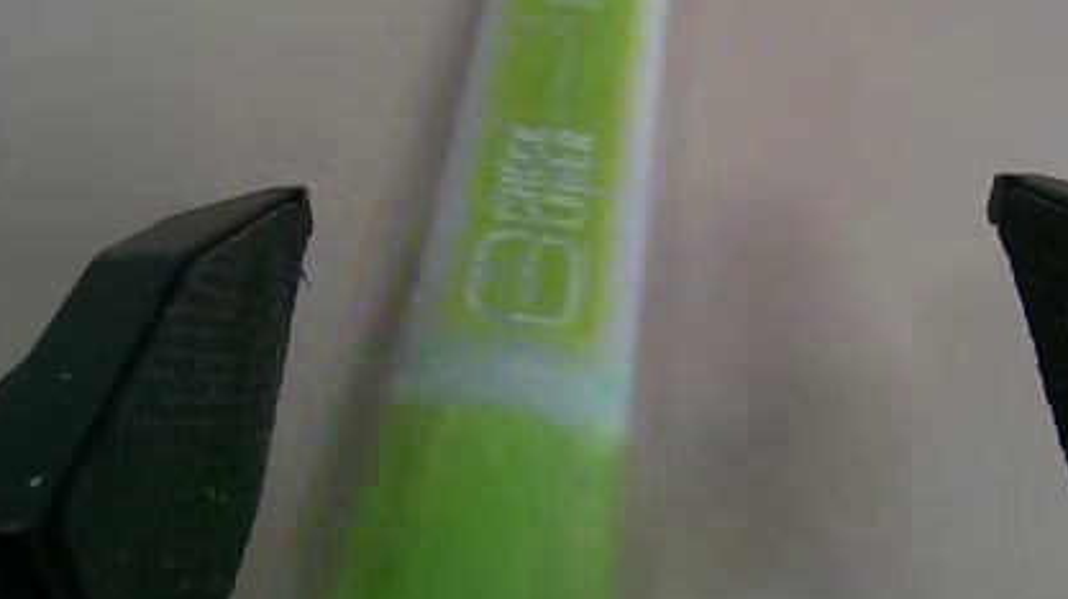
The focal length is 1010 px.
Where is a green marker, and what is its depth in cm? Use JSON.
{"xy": [508, 444], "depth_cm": 10.4}
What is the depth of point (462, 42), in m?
0.160
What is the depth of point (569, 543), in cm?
10.1
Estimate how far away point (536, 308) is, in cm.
11.5
